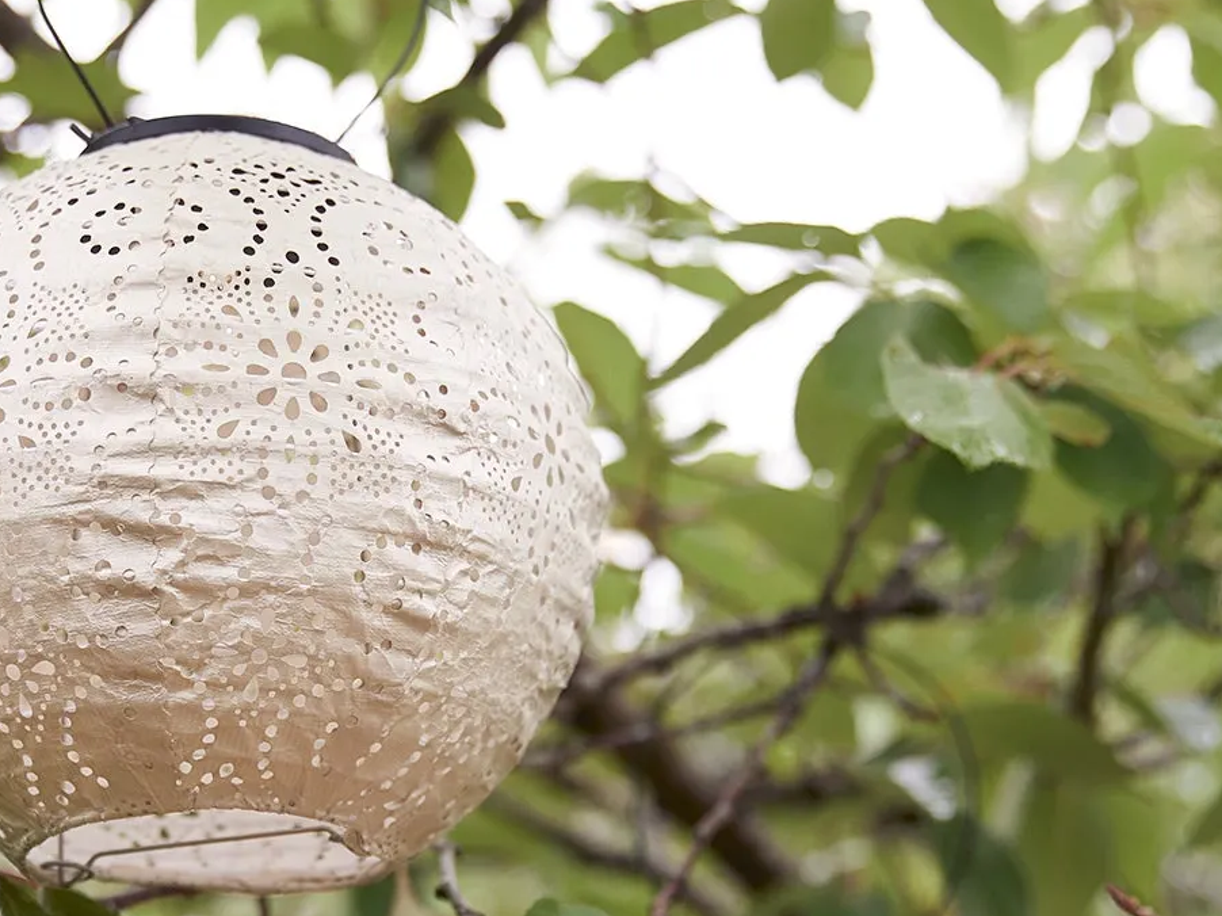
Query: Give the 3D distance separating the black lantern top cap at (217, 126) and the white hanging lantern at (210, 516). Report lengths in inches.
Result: approximately 5.9 inches
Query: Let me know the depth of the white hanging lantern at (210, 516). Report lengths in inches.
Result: approximately 32.8 inches
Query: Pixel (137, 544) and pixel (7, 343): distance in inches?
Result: approximately 2.5 inches
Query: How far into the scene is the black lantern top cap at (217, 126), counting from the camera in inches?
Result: approximately 36.7 inches
